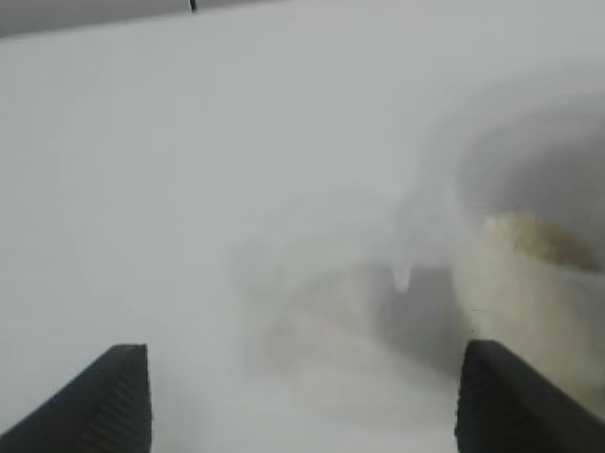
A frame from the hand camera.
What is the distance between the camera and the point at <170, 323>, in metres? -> The z-distance from the camera to the point at <170, 323> is 0.26m.
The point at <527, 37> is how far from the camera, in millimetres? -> The camera sees the point at <527, 37> at a depth of 395mm.
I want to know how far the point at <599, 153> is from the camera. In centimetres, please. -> The camera sees the point at <599, 153> at a depth of 32cm.
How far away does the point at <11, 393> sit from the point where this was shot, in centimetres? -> The distance between the lens and the point at <11, 393> is 25cm.
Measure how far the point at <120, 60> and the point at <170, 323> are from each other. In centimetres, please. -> Taking depth into account, the point at <120, 60> and the point at <170, 323> are 20cm apart.
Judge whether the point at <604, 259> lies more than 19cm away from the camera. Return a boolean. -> True
